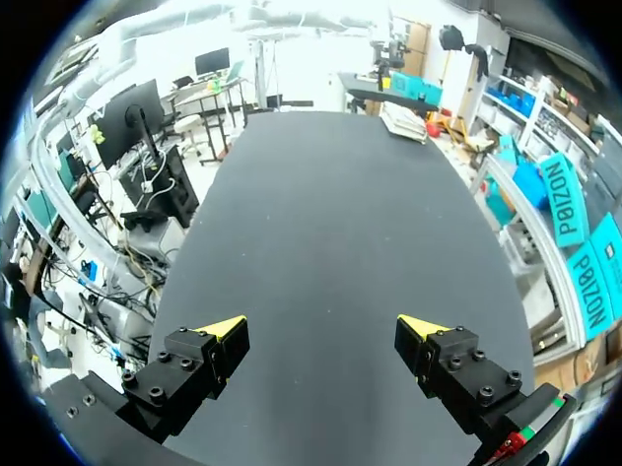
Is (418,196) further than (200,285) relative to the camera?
Yes

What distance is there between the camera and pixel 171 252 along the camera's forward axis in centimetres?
98.2

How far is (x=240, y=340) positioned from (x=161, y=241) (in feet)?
3.62

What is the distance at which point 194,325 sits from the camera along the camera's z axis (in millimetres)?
250

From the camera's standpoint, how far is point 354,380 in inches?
8.31

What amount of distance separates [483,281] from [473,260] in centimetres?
4.9

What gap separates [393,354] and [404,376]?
0.125ft

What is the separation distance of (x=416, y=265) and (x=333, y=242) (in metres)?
0.15

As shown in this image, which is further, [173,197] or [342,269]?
[173,197]

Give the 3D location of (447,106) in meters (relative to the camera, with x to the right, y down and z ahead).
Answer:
(2.271, -2.204, 2.518)

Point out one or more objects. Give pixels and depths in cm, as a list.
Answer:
- bag (401,120): 58.0 cm

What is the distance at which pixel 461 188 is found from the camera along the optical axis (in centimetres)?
47.3

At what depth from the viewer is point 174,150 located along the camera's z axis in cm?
110.9

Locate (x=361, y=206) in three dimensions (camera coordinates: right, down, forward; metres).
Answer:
(0.099, -0.053, 0.404)

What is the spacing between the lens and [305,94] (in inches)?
107.93

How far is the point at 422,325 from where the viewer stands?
0.09 m

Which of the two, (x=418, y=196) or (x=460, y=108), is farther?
(x=460, y=108)

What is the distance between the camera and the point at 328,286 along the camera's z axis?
29.8 centimetres
